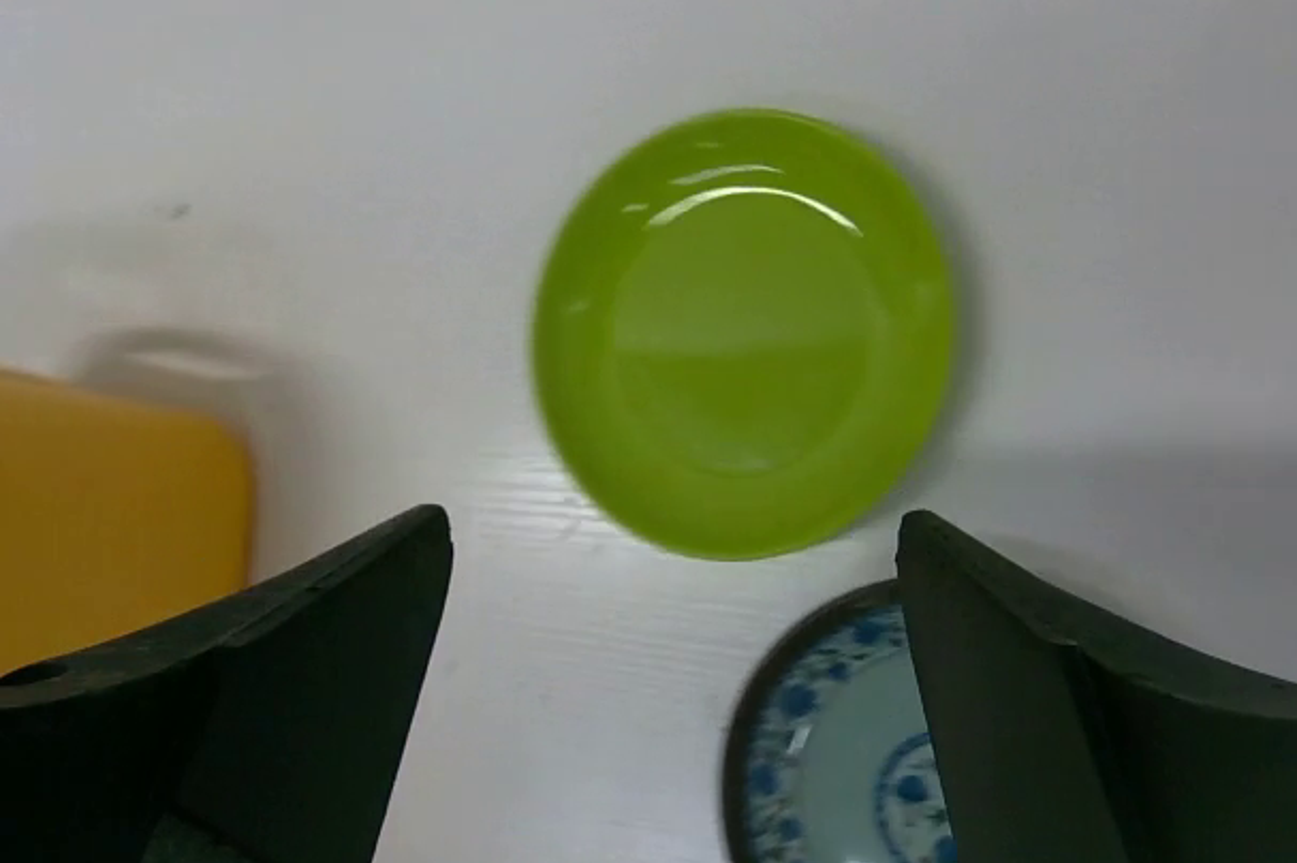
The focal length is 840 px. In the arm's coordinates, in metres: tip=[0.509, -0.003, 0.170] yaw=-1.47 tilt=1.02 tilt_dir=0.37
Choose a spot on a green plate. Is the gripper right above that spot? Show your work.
Green plate: pixel (742, 327)
Going straight down, the gripper lands at: (842, 513)
Error right in the image ≈ -0.036 m
Error up in the image ≈ 0.064 m
Image right, in the arm's axes = (cos(yaw), sin(yaw)) = (cos(-1.47), sin(-1.47)) = (0.101, -0.995)
Image up, in the arm's axes = (-sin(yaw), cos(yaw)) = (0.995, 0.101)
Move = error right × image right + error up × image up = -0.036 × (0.101, -0.995) + 0.064 × (0.995, 0.101) = (0.060, 0.042) m
Goal = tip + move = (0.509, -0.003) + (0.060, 0.042) = (0.569, 0.039) m
Distance to move = √(0.060² + 0.042²) = 0.073 m
Lined up (within 0.02 m)? 0.073 ≥ 0.02, so no
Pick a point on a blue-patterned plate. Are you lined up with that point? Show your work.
Blue-patterned plate: pixel (834, 804)
Going straight down, the gripper lands at: (842, 513)
Error right in the image ≈ -0.007 m
Error up in the image ≈ -0.095 m
Image right, in the arm's axes = (cos(yaw), sin(yaw)) = (cos(-1.47), sin(-1.47)) = (0.101, -0.995)
Image up, in the arm's axes = (-sin(yaw), cos(yaw)) = (0.995, 0.101)
Move = error right × image right + error up × image up = -0.007 × (0.101, -0.995) + (-0.095) × (0.995, 0.101) = (-0.095, -0.003) m
Goal = tip + move = (0.509, -0.003) + (-0.095, -0.003) = (0.414, -0.006) m
Distance to move = √((-0.095)² + (-0.003)²) = 0.095 m
Lined up (within 0.02 m)? 0.095 ≥ 0.02, so no
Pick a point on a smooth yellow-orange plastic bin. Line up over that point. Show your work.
Smooth yellow-orange plastic bin: pixel (124, 498)
Going straight down, the gripper lands at: (842, 513)
Error right in the image ≈ -0.266 m
Error up in the image ≈ 0.003 m
Image right, in the arm's axes = (cos(yaw), sin(yaw)) = (cos(-1.47), sin(-1.47)) = (0.101, -0.995)
Image up, in the arm's axes = (-sin(yaw), cos(yaw)) = (0.995, 0.101)
Move = error right × image right + error up × image up = -0.266 × (0.101, -0.995) + 0.003 × (0.995, 0.101) = (-0.024, 0.265) m
Goal = tip + move = (0.509, -0.003) + (-0.024, 0.265) = (0.485, 0.262) m
Distance to move = √((-0.024)² + 0.265²) = 0.266 m
Lined up before moving (within 0.02 m)? 0.266 ≥ 0.02, so no
